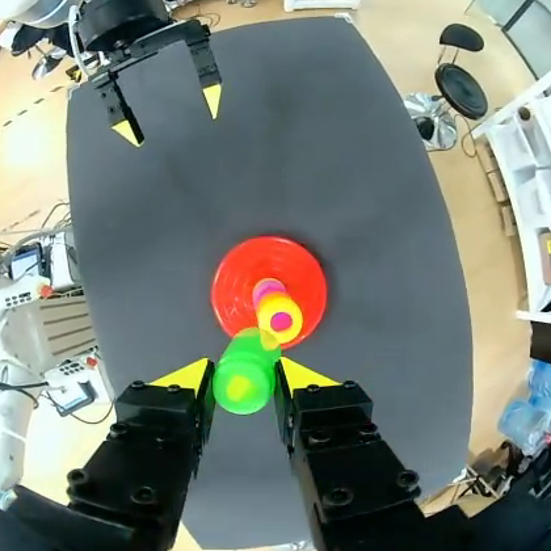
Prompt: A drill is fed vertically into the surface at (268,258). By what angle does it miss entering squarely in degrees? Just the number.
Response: 3

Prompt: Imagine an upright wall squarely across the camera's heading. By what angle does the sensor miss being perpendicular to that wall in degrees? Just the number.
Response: 2

